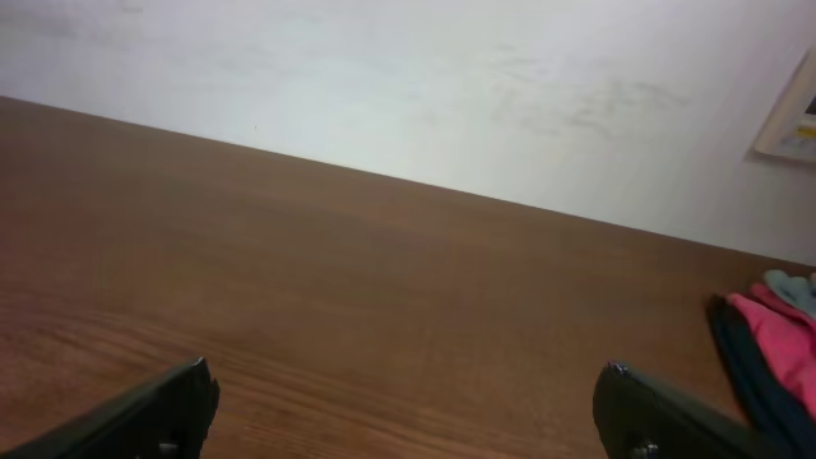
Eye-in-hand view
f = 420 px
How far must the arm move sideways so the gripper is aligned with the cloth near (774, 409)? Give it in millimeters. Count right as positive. 287
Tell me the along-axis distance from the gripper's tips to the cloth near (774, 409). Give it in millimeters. 163
